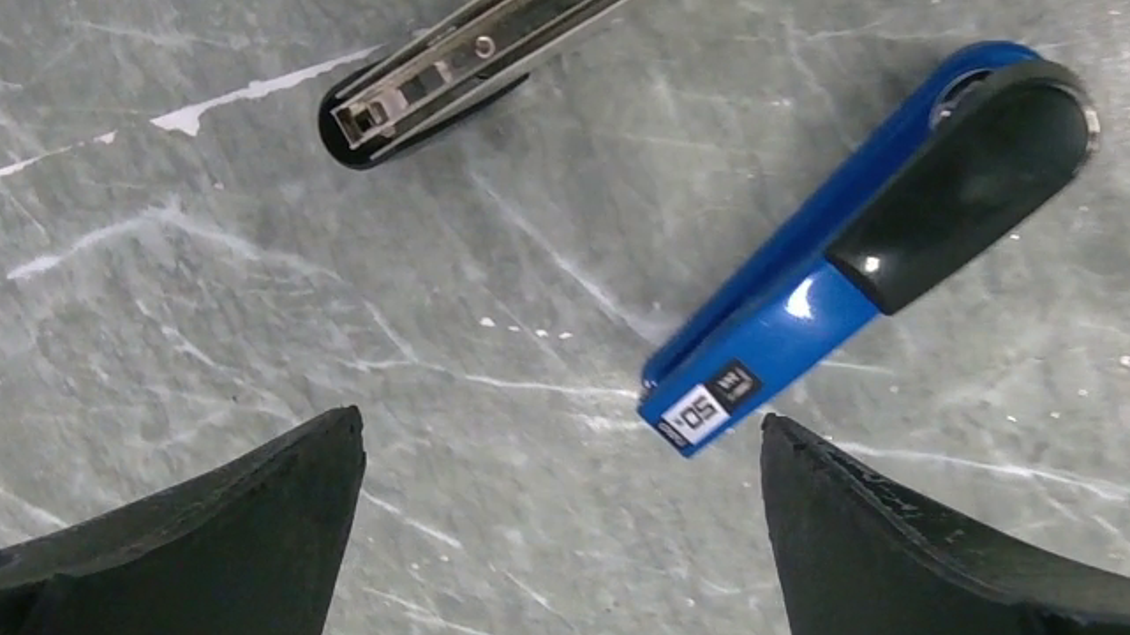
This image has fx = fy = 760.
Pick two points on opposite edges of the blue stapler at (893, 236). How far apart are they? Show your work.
True size: about 14.3 cm
Edges: (679, 451), (1063, 67)
Size in pixels = sqrt((1063 - 679)^2 + (451 - 67)^2) = 543 px
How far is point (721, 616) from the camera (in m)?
0.30
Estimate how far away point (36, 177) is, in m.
0.31
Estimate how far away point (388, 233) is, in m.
0.28
